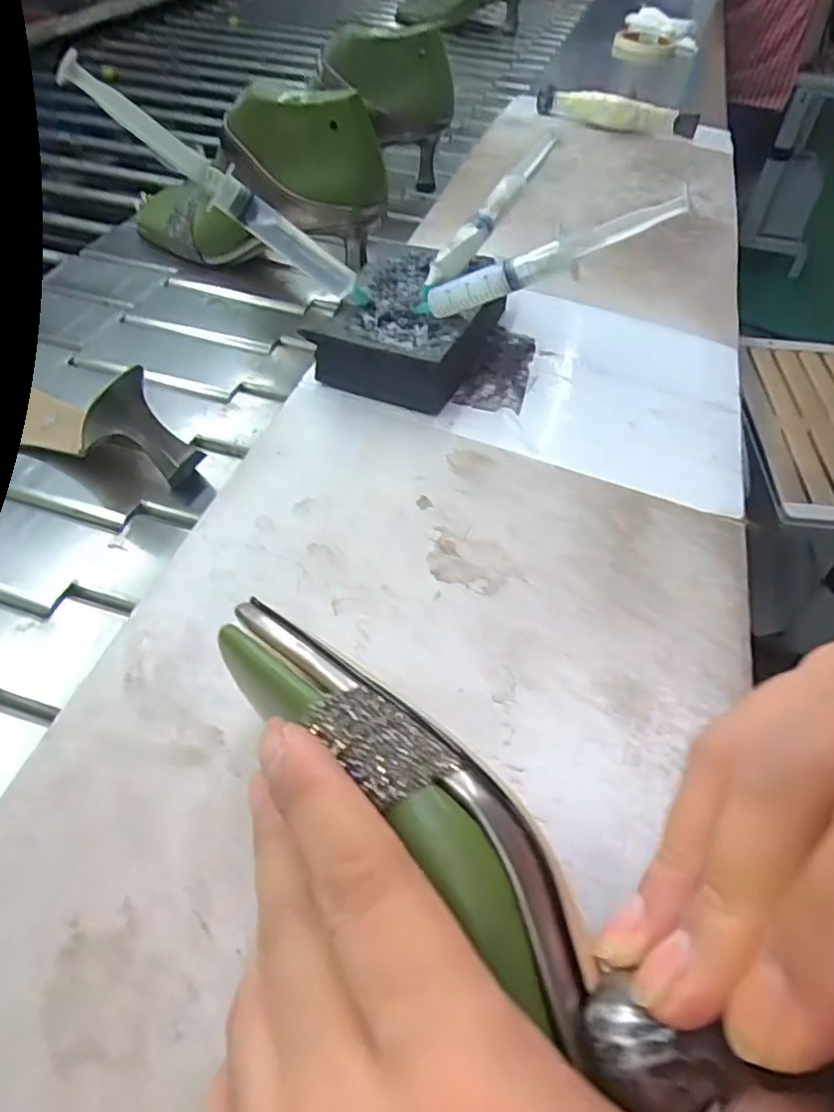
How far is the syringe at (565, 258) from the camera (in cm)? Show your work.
Edge pixels: (422, 310), (691, 200)
Real size: about 14.7 cm
Size in the image = sqrt((691 - 422)^2 + (310 - 200)^2) = 291 px
Focal length: about 670 px
Depth = focal length * real size / size in the image = 670 * 14.7 / 291 = 33.8 cm
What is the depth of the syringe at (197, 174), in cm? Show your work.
Edge pixels: (60, 62), (352, 294)
Real size: about 18.9 cm
Size in the image = sqrt((352 - 60)^2 + (294 - 62)^2) = 373 px
Depth = focal length * real size / size in the image = 670 * 18.9 / 373 = 33.9 cm
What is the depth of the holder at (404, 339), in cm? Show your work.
Edge pixels: (430, 250), (340, 391)
Real size: about 10.0 cm
Size in the image = sqrt((430 - 340)^2 + (391 - 250)^2) = 167 px
Depth = focal length * real size / size in the image = 670 * 10.0 / 167 = 40.1 cm
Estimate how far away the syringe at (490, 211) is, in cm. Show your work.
Edge pixels: (557, 139), (424, 292)
Real size: about 12.7 cm
Size in the image = sqrt((557 - 424)^2 + (292 - 139)^2) = 203 px
Depth = focal length * real size / size in the image = 670 * 12.7 / 203 = 41.9 cm
